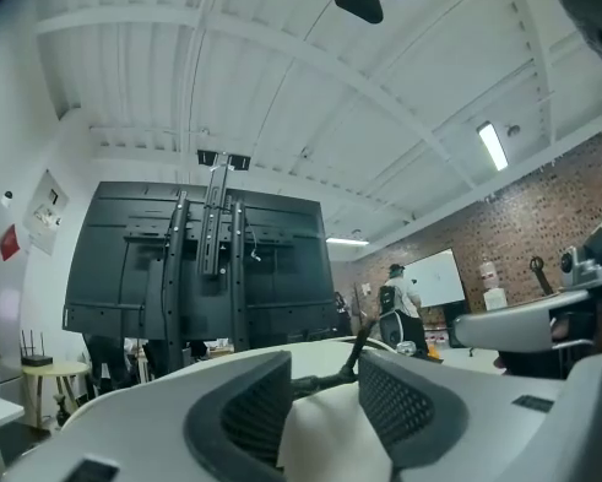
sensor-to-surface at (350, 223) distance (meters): 4.30
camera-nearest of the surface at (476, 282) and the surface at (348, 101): surface at (348, 101)
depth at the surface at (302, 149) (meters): 2.25
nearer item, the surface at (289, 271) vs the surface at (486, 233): surface at (289, 271)
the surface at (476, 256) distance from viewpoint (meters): 2.58
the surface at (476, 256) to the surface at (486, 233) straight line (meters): 0.49
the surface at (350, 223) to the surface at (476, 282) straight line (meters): 3.00
